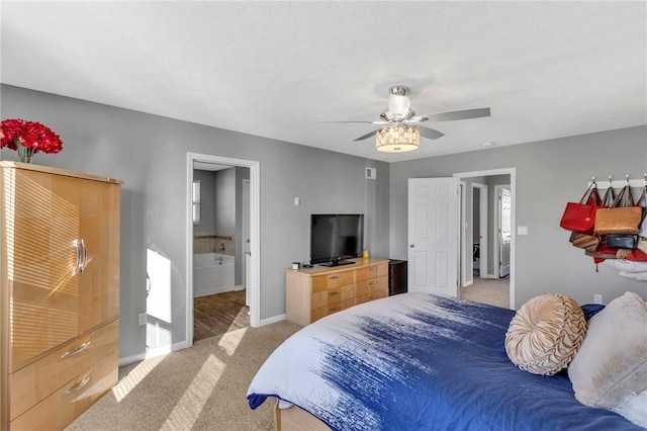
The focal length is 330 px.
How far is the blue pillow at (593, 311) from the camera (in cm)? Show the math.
Edge pixels: (586, 320), (605, 305)
Actual size ≈ 15.1 cm
Size in the image = √((605 - 586)² + (320 - 305)²) = 24 px
Depth = focal length · actual size / size in the image = 330 · 15.1 / 24 = 207.6 cm
